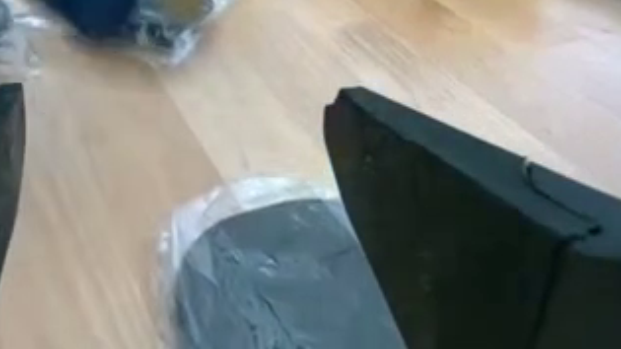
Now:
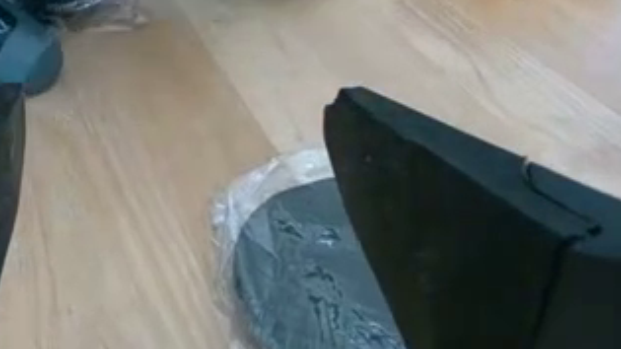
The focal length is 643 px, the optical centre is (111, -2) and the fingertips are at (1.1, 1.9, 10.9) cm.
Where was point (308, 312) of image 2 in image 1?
[246, 340]
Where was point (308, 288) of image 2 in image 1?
[247, 317]
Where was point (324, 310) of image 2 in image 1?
[261, 338]
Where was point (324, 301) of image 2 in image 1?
[262, 329]
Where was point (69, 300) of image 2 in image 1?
[12, 329]
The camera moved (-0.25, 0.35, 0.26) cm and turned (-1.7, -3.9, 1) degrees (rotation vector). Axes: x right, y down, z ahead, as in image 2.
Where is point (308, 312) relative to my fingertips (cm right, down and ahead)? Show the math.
Same point in image 1: (246, 340)
Lens distortion: small
Without the rotation = (246, 340) rotated by (1.7, 3.9, -1) degrees = (296, 319)
Shift in x = 296 − 308 = -12 px
Pixels from centre = 296 − 111 = 185 px
Depth = (focal length × move right − pixels from centre × move ahead) ÷ shift = (643 × (-0.25) − 185 × 0.26) ÷ (-12) = (-160.75 − 48.1) ÷ (-12) = -208.85 ÷ (-12) = 17.4 cm
Right of the camera = (x − centre x) × depth ÷ focal length = (308 − 111) × 17.4 ÷ 643 = 5.3 cm
Down from the camera = (y − centre y) × depth ÷ focal length = (312 − (-2)) × 17.4 ÷ 643 = 8.5 cm
Offset = (right, down, depth) − fingertips = (5.3, 8.5, 17.4) − (1.1, 1.9, 10.9) = (4.2, 6.6, 6.5) cm
Is that point where the fingertips would close? no
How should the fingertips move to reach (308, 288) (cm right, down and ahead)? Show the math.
Same point in image 1: (247, 317)
Lens distortion: small, but the point shifts too little to triangulate reliably
Estimated depth ≈ 18.9 cm
Right of the camera = (x − centre x) × depth ÷ focal length = (308 − 111) × 18.9 ÷ 643 = 5.8 cm
Down from the camera = (y − centre y) × depth ÷ focal length = (288 − (-2)) × 18.9 ÷ 643 = 8.5 cm
Offset = (right, down, depth) − fingertips = (5.8, 8.5, 18.9) − (1.1, 1.9, 10.9) = (4.7, 6.6, 8.0) cm
Is that point where the fingertips would close? no
